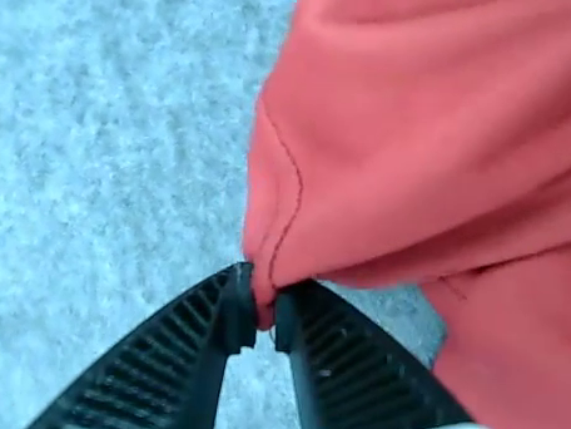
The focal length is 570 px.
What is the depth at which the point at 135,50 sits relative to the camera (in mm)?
160

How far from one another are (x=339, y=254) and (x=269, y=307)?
2.0cm

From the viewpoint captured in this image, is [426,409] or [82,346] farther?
[82,346]

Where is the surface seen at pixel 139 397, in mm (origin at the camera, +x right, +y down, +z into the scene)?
(-23, 28, 90)

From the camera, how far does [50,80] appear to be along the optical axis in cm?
16.9

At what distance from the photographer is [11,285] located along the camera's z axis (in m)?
0.183

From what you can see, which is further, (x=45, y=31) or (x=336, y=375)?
(x=45, y=31)

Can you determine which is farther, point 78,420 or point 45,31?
point 45,31

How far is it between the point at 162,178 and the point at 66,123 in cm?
3.5

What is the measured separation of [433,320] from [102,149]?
105 millimetres

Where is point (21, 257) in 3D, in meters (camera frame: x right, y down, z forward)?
(-0.083, 0.014, 0.180)

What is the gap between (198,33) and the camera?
0.509ft

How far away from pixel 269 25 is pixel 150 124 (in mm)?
44

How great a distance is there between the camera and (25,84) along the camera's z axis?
17.1 centimetres

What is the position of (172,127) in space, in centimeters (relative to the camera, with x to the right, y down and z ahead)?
(-3.2, -2.5, 16.1)

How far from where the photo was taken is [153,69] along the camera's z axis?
0.524ft

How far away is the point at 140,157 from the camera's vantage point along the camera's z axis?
6.46 inches

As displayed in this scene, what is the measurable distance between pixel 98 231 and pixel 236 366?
0.188ft

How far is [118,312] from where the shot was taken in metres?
0.174

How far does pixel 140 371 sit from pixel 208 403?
0.015m

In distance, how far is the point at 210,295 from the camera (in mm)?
122
